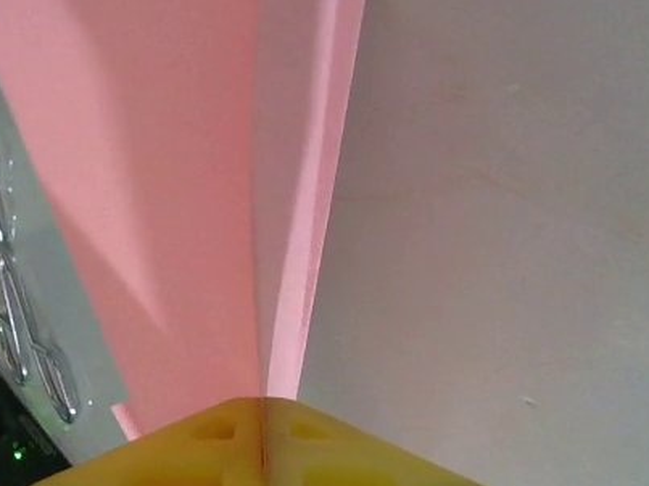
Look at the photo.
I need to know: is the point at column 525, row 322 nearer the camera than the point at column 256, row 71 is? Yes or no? Yes.
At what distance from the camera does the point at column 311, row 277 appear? 0.170 m.
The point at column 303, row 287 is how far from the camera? 0.171 m.
